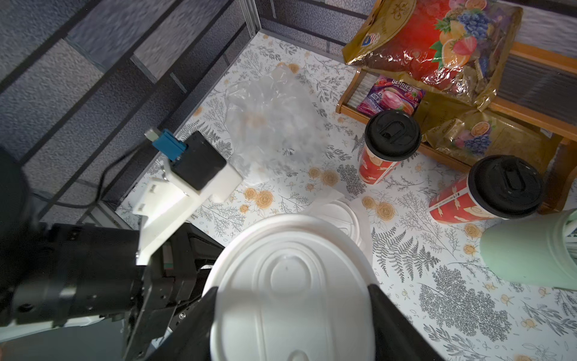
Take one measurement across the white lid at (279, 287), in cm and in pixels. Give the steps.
True size ≈ 7.2 cm
Opposite edges: (204, 287), (366, 287)
Apparent size = 366 - 204 = 162 px
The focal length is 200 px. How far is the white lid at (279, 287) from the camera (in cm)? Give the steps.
Distance = focal length * true size / apparent size = 200 * 7.2 / 162 = 8.9 cm
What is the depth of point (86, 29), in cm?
40.6
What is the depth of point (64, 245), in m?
0.125
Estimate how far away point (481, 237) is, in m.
0.423
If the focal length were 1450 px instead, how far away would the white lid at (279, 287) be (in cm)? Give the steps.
Distance = focal length * true size / apparent size = 1450 * 7.2 / 162 = 64.4 cm
